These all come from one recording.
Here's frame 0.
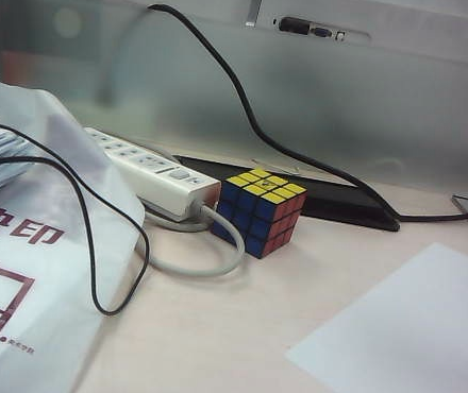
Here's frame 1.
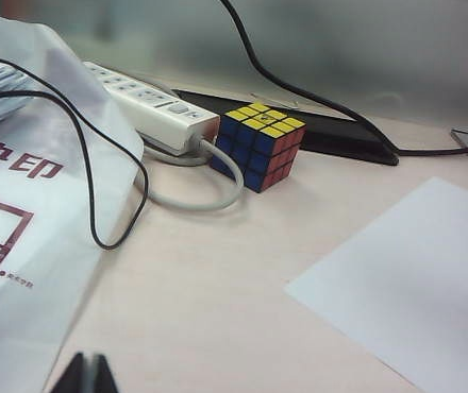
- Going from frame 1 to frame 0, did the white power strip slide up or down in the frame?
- down
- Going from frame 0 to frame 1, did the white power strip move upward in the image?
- yes
